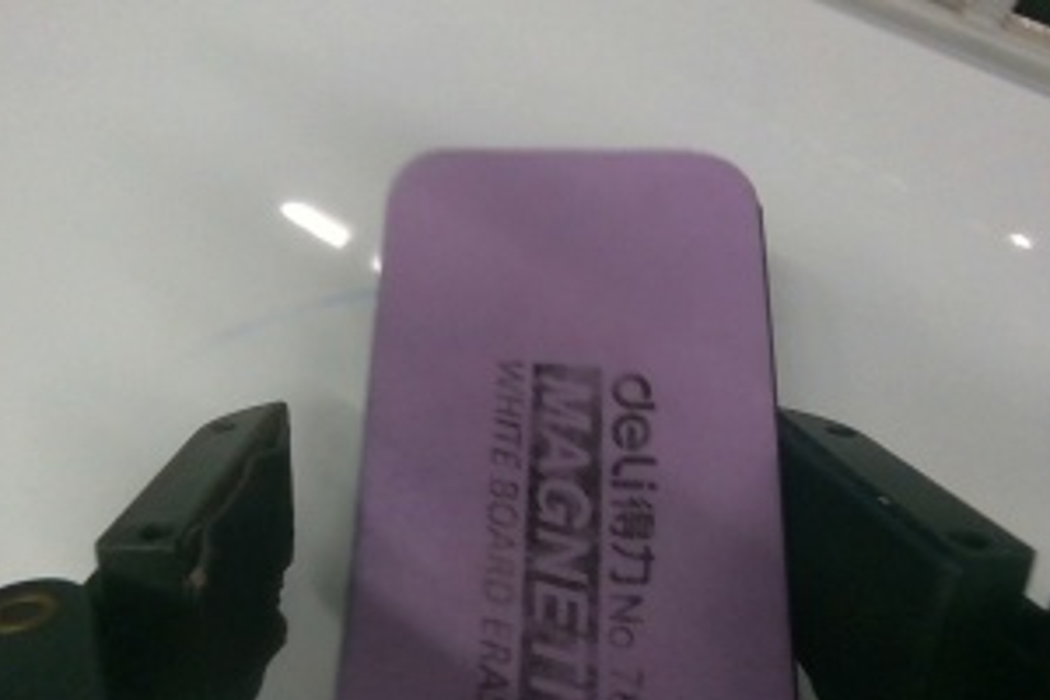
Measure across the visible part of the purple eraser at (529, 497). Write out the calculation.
Actual size ≈ 5.0 cm
Opposite edges: (362, 497), (778, 497)
Apparent size = 778 - 362 = 416 px
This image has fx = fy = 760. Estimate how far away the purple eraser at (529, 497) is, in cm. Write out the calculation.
Depth = focal length · actual size / apparent size = 760 · 5.0 / 416 = 9.1 cm
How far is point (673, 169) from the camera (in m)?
0.10
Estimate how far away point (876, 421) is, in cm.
12.0
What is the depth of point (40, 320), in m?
0.14
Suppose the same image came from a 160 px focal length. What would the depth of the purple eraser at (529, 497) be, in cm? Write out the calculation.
Depth = focal length · actual size / apparent size = 160 · 5.0 / 416 = 1.9 cm
